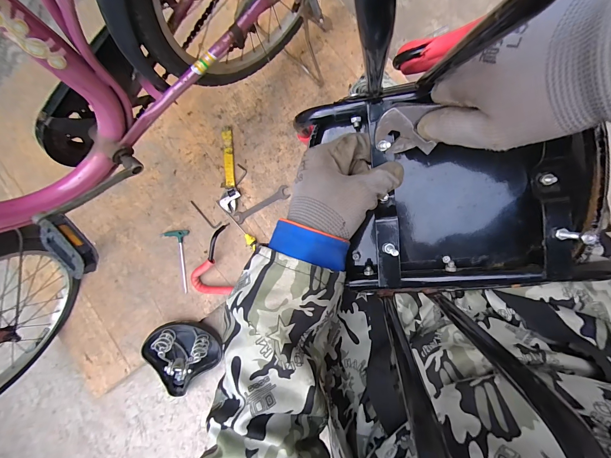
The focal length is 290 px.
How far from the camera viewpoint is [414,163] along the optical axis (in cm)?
29.7

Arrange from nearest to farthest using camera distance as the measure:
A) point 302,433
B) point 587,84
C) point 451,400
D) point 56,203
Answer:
point 587,84
point 451,400
point 302,433
point 56,203

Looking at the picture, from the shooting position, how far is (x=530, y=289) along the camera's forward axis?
0.994 ft

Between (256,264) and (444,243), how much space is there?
199 millimetres

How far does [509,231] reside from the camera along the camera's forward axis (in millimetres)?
296

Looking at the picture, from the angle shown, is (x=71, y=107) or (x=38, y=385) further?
(x=38, y=385)

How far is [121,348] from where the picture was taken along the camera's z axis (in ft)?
2.906

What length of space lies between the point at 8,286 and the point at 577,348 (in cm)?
104.3

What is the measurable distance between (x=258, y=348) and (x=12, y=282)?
79.8 centimetres

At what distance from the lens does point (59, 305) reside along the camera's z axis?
90.1cm

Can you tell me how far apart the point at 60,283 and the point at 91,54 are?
0.763 meters

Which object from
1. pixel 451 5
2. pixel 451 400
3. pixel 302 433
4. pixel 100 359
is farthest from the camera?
pixel 100 359

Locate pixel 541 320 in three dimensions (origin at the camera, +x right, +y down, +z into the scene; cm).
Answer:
(24.4, 9.4, 29.7)

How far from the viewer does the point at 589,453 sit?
0.105 m

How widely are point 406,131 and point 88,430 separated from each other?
4.218ft

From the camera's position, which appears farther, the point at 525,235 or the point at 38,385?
the point at 38,385

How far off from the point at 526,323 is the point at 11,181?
141.5cm

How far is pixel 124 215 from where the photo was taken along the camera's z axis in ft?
2.892

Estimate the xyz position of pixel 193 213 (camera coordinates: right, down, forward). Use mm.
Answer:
(-332, -46, 852)

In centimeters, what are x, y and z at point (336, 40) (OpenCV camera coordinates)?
(8.2, -50.6, 77.0)

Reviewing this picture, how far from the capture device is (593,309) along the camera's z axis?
0.912 feet

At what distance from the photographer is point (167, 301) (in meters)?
0.871

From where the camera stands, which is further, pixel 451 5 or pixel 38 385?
pixel 38 385
